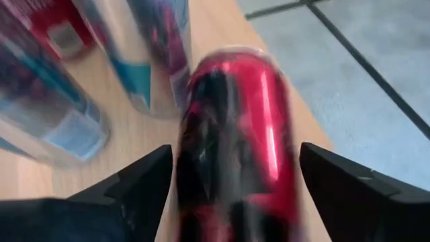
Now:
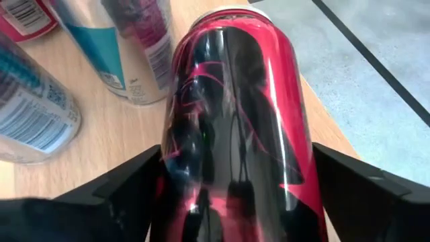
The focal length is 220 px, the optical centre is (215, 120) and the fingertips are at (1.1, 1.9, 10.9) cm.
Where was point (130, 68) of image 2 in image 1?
[154, 91]
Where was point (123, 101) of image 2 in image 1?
[145, 117]
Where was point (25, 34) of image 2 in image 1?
[62, 56]
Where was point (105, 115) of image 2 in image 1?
[128, 128]
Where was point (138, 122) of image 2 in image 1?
[156, 135]
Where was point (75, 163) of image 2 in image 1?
[103, 169]
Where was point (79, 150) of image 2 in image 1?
[107, 157]
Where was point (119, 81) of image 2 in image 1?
[145, 101]
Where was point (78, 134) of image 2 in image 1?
[107, 144]
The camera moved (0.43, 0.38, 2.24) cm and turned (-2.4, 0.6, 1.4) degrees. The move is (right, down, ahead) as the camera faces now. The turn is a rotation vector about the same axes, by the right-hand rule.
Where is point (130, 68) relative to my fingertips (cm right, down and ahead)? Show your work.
Same point in image 1: (154, 91)
Lens distortion: small
With the camera's turn undone = (154, 91) rotated by (2.4, -0.6, -1.4) degrees = (150, 83)
Disparity in x = 150 - 130 = 20 px
Pixels from centre = 150 - 215 = -65 px
Depth = (focal length * move right - pixels from centre * move ahead) / disparity = (220 * 0.43 - (-65) * 2.24) / 20 = (94.6 - (-145.6)) / 20 = 240.2 / 20 = 12.0 cm
Right of the camera = (x - centre x) * depth / focal length = (130 - 215) * 12.0 / 220 = -4.6 cm
Down from the camera = (y - centre y) * depth / focal length = (68 - 120) * 12.0 / 220 = -2.8 cm
From the fingertips = (right, down, depth) - fingertips = (-4.6, -2.8, 12.0) - (1.1, 1.9, 10.9) = (-5.7, -4.7, 1.1) cm
Between the fingers? no
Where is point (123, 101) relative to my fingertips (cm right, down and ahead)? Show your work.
Same point in image 1: (145, 117)
Lens distortion: small
With the camera's turn undone = (145, 117) rotated by (2.4, -0.6, -1.4) degrees = (142, 109)
Disparity in x = 142 - 123 = 19 px
Pixels from centre = 142 - 215 = -73 px
Depth = (focal length * move right - pixels from centre * move ahead) / disparity = (220 * 0.43 - (-73) * 2.24) / 19 = (94.6 - (-163.52)) / 19 = 258.12 / 19 = 13.6 cm
Right of the camera = (x - centre x) * depth / focal length = (123 - 215) * 13.6 / 220 = -5.7 cm
Down from the camera = (y - centre y) * depth / focal length = (101 - 120) * 13.6 / 220 = -1.2 cm
From the fingertips = (right, down, depth) - fingertips = (-5.7, -1.2, 13.6) - (1.1, 1.9, 10.9) = (-6.8, -3.1, 2.7) cm
Between the fingers? no
